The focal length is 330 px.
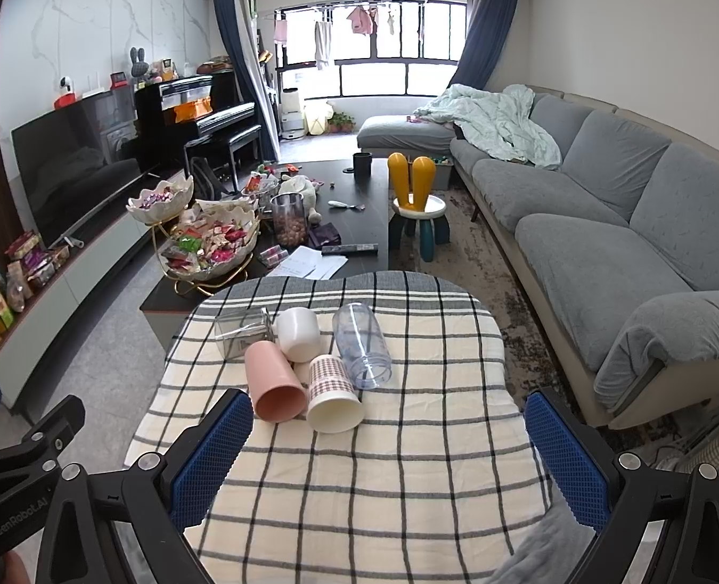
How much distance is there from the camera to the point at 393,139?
7.818 feet

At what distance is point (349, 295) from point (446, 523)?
1.425ft

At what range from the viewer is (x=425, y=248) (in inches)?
61.99

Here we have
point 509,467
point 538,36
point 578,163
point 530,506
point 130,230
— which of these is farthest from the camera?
point 538,36

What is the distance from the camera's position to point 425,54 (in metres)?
3.731

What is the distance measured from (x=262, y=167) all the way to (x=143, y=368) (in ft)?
3.471

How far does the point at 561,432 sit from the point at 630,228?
1.543m

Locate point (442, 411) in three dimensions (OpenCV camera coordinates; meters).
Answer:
(0.113, 0.165, 0.423)

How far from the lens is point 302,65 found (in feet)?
12.538

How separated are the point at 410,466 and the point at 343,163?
158.8 centimetres

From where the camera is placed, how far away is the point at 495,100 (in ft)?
7.051

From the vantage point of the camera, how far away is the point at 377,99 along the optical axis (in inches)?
166.03

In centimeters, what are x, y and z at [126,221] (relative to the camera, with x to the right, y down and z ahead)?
(-139.9, -41.8, 156.6)

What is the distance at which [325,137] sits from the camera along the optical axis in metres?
4.207

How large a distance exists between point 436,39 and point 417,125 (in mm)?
2593

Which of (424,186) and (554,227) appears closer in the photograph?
(554,227)

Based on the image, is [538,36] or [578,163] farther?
[538,36]

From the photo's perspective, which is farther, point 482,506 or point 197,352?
point 197,352

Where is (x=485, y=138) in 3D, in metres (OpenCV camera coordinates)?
(0.806, -1.016, 1.876)

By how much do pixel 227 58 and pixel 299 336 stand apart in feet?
11.680

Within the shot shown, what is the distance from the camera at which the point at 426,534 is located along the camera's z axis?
0.954 ft

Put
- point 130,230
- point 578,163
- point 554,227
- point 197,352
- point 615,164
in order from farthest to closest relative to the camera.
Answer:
1. point 130,230
2. point 578,163
3. point 615,164
4. point 554,227
5. point 197,352

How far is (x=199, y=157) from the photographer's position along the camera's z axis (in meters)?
2.342
